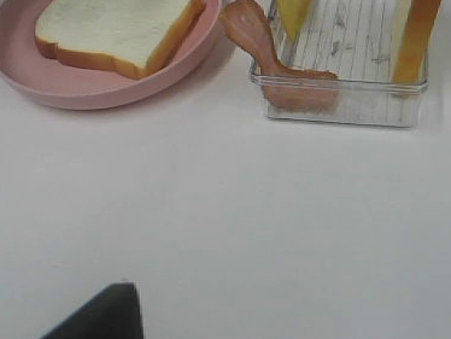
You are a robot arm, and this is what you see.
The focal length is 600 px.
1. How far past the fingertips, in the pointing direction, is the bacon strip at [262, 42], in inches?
13.8 in
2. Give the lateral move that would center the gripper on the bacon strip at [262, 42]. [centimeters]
left 3.2 cm
